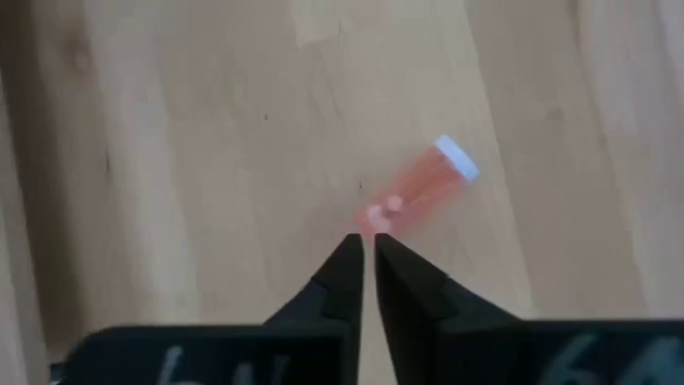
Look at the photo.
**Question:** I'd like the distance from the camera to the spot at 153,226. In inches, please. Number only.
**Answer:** 8.8

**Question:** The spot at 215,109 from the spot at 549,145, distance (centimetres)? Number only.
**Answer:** 19.0

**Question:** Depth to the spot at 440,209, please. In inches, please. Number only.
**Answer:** 7.2

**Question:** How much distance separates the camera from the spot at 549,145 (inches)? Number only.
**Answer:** 6.7

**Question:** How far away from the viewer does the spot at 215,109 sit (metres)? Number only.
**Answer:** 0.215

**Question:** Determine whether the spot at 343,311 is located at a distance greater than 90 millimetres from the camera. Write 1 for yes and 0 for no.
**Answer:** 0

